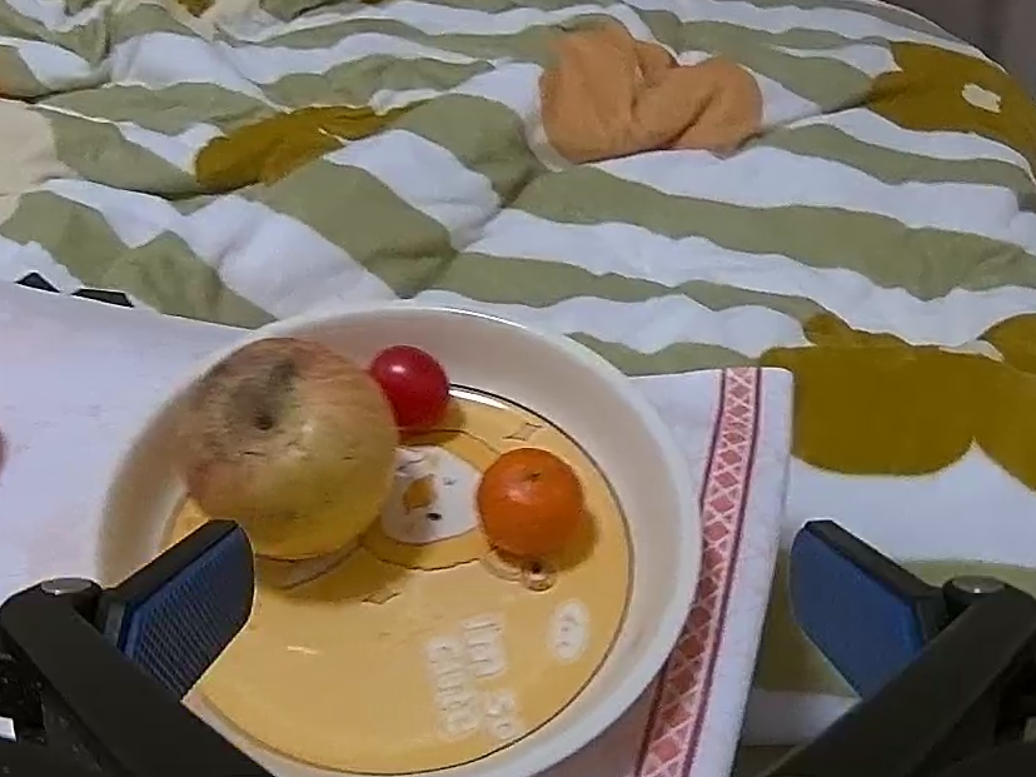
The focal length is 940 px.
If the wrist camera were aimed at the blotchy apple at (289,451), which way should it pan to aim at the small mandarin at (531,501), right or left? right
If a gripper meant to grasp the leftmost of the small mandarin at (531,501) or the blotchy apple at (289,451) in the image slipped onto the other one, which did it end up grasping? the small mandarin
